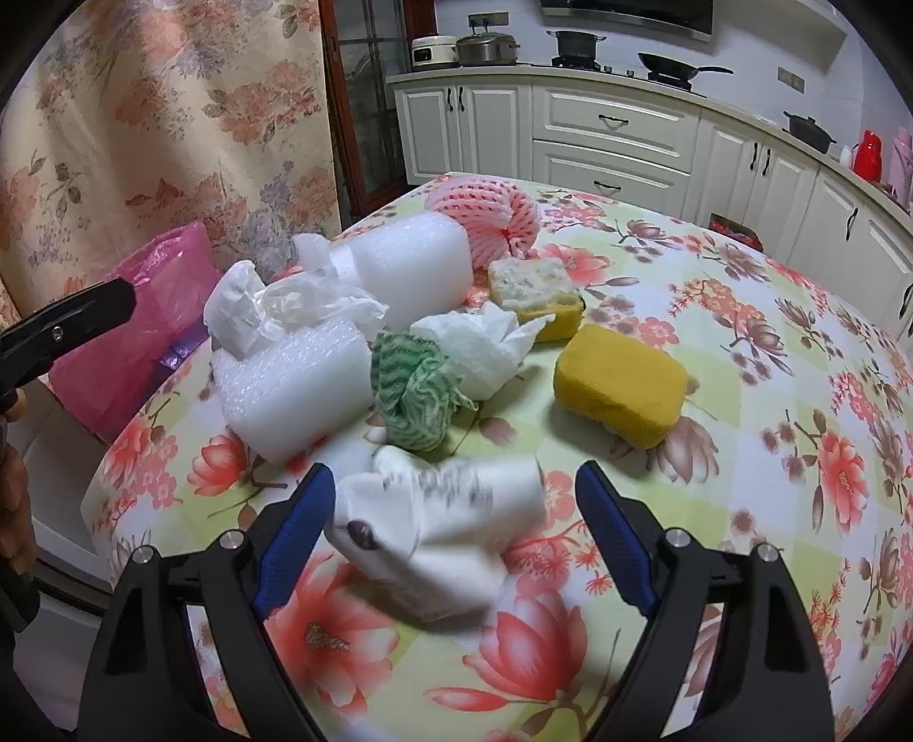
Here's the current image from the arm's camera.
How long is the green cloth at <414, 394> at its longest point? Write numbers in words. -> five centimetres
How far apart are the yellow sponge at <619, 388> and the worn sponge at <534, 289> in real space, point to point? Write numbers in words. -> nine centimetres
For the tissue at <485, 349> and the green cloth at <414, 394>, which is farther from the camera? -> the tissue
